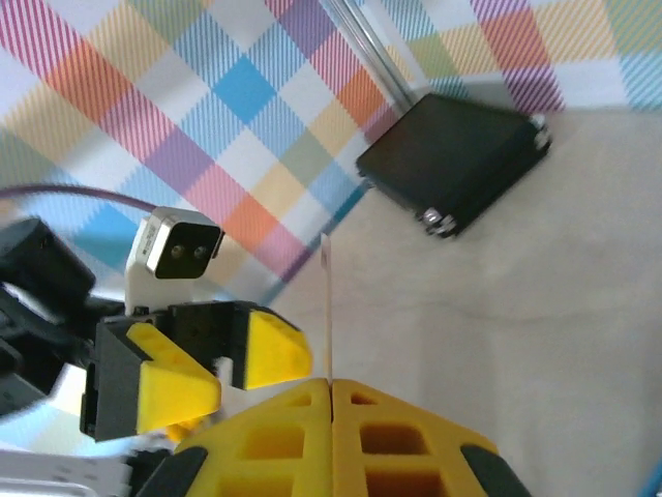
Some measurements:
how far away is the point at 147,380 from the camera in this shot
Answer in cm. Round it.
Estimated at 19 centimeters.
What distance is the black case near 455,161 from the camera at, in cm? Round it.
It's 60 centimeters away.
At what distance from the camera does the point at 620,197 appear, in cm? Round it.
The depth is 47 centimeters.
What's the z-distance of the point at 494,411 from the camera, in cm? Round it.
It's 41 centimeters away.
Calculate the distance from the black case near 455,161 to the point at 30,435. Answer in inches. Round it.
I'd say 33 inches.
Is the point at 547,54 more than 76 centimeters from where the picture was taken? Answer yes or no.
No.
